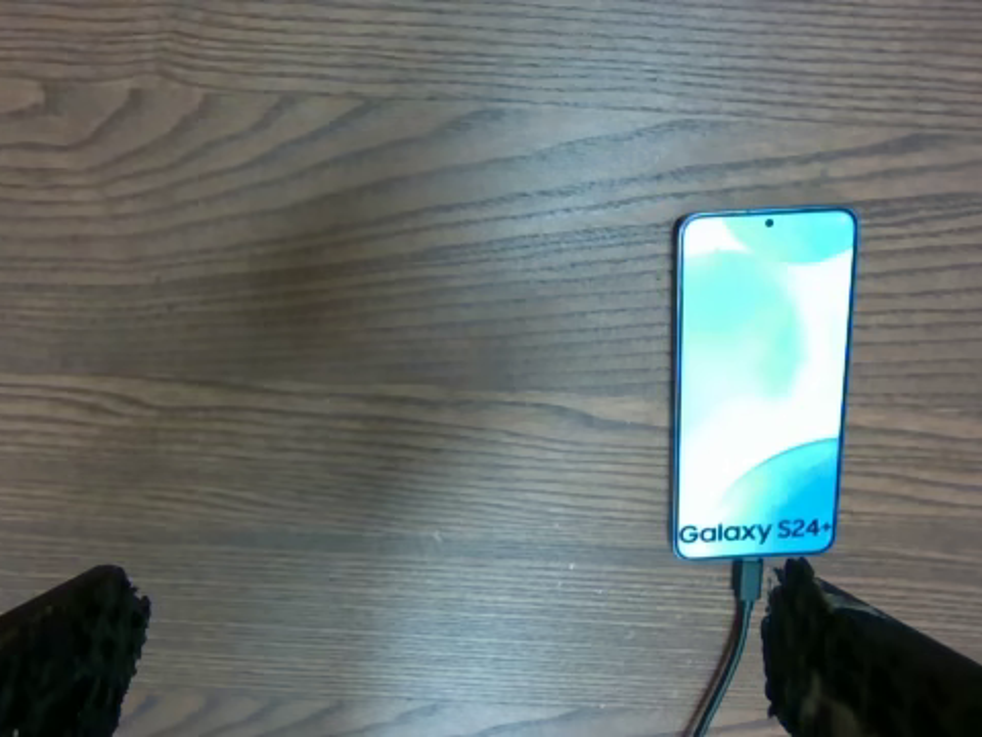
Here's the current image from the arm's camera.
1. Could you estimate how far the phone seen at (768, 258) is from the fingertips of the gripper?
236 mm
